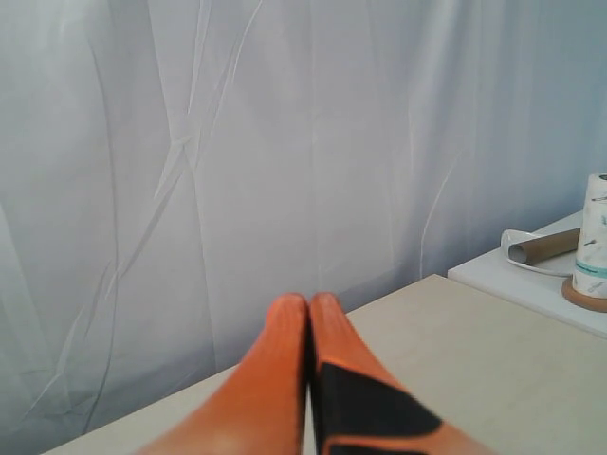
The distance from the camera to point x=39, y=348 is 68.1 cm.
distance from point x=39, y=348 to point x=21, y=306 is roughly 7.0 cm
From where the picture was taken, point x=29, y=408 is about 68.8 cm away.
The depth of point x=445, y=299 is 101.7 cm.
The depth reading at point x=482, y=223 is 122.0 cm.
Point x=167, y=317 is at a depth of 78.9 cm.
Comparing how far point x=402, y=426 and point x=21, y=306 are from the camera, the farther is point x=21, y=306.
